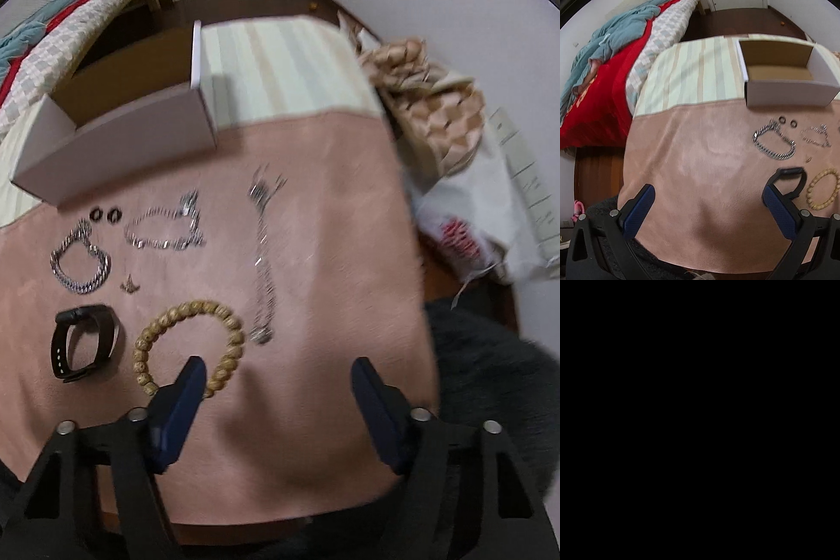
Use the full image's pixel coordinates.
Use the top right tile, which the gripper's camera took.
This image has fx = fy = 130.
nearest pick (the point at [702, 230], the open white cardboard box @ [790, 73]):
The point at [702, 230].
the black wristband @ [790, 182] depth value:
0.160 m.
the point at [612, 92] camera depth:
0.310 m.
the table @ [697, 71] depth estimate:
0.280 m.
depth at the point at [703, 255]:
0.162 m.
